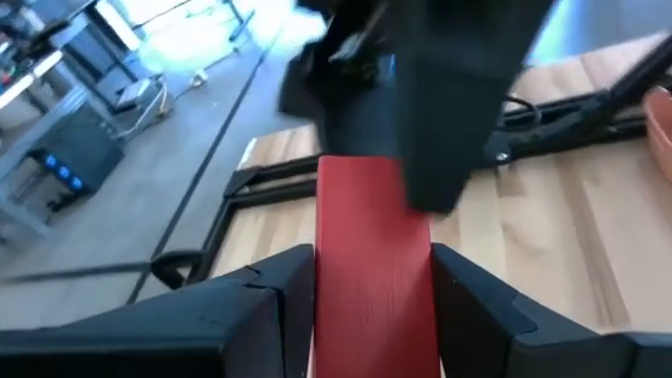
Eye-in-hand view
1. What's the camera depth reading for the red block at pixel (375, 279)? Measure in m. A rough figure will do.
about 0.1 meters
2. Please give distance of the surface at (505, 116) from the red block at pixel (375, 279). Measure in m. A rough figure will do.
about 0.5 meters
3. distance camera the surface at (198, 68)
Measure in m. A rough figure will do.
about 4.0 meters
4. Which has the lower depth value, the surface at (505, 116) or the surface at (111, 202)?
the surface at (505, 116)
